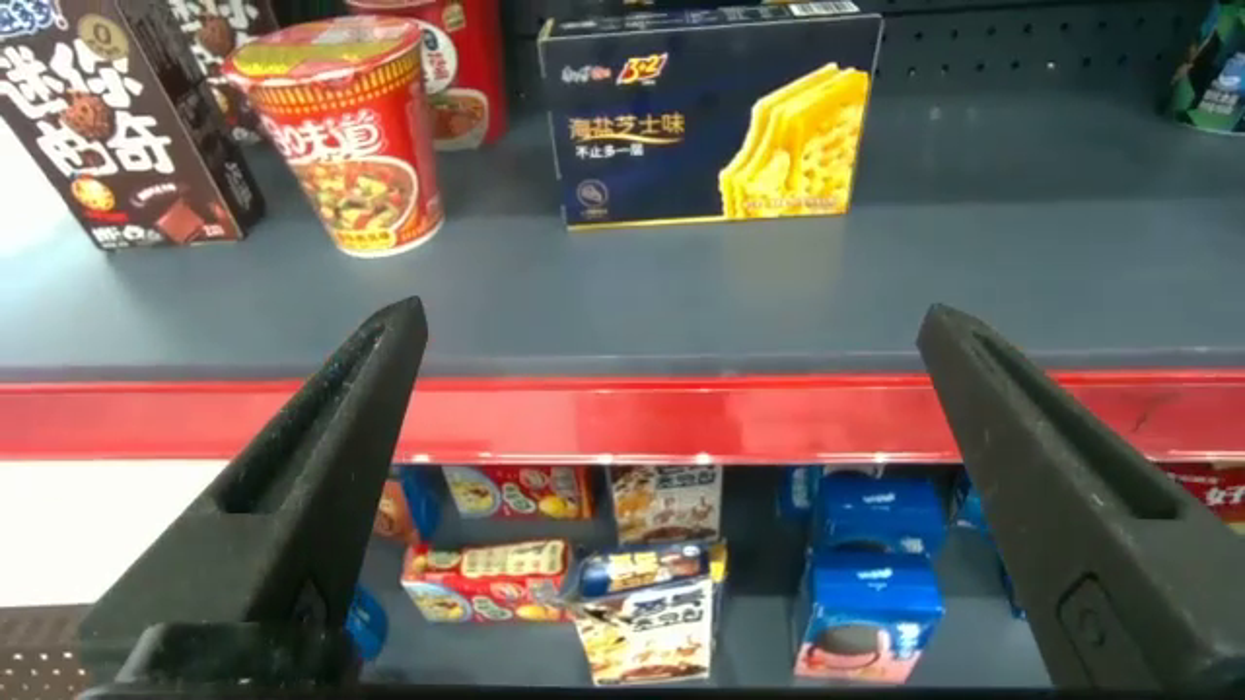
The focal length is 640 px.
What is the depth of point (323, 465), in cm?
8.4
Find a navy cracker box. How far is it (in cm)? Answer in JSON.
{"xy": [711, 117], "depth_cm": 30.2}
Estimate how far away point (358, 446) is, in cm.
9.5
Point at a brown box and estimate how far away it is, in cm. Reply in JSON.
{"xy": [127, 127], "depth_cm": 30.3}
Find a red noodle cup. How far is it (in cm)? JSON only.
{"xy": [343, 127], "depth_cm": 27.8}
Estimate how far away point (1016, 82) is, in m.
0.443
